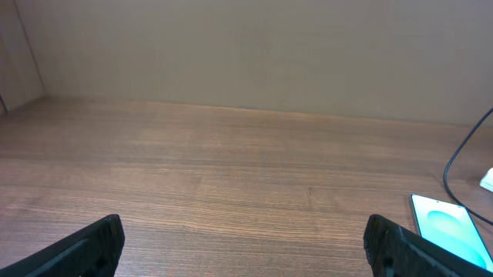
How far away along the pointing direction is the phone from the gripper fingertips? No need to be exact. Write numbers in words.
One hundred seventy-five millimetres
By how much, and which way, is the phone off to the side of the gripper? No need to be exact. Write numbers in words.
Right two hundred sixty-one millimetres
